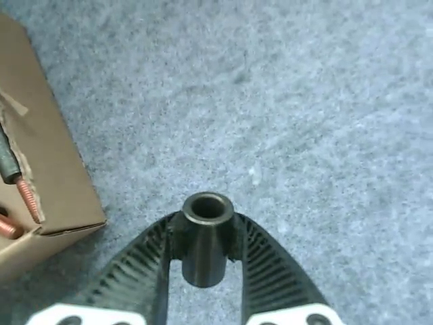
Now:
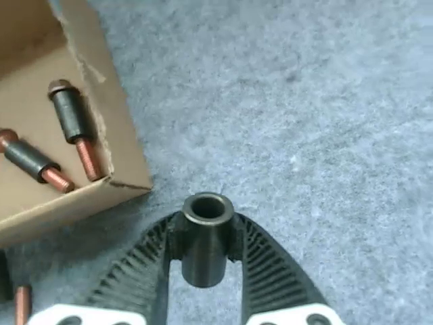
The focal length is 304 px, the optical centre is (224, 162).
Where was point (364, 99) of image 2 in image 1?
[321, 94]
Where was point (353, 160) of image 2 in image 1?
[316, 163]
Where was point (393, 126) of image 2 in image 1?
[355, 120]
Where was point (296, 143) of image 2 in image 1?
[253, 152]
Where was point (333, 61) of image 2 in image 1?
[284, 55]
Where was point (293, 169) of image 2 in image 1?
[253, 182]
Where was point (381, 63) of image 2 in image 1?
[335, 51]
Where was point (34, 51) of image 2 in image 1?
out of view
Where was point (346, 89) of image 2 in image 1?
[300, 84]
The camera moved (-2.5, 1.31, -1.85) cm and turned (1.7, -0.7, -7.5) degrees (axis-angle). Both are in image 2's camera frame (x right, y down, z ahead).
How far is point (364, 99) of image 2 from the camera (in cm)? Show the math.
In image 1: (321, 94)
Lens distortion: small
Corrected for the turn = (321, 94) rotated by (-1.7, 0.7, 7.5) degrees = (332, 117)
Parallax in x = 332 − 364 = -32 px
Pixels from centre = 332 − 224 = 108 px
Depth = (focal length × move right − pixels from centre × move ahead) ÷ parallax = (304 × (-2.5) − 108 × (-1.85)) ÷ (-32) = (-760 − (-199.8)) ÷ (-32) = -560.2 ÷ (-32) = 17.5 cm
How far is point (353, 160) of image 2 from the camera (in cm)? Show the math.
In image 1: (316, 163)
Lens distortion: small
Corrected for the turn = (316, 163) rotated by (-1.7, 0.7, 7.5) degrees = (319, 184)
Parallax in x = 319 − 353 = -34 px
Pixels from centre = 319 − 224 = 95 px
Depth = (focal length × move right − pixels from centre × move ahead) ÷ parallax = (304 × (-2.5) − 95 × (-1.85)) ÷ (-34) = (-760 − (-175.75)) ÷ (-34) = -584.25 ÷ (-34) = 17.2 cm
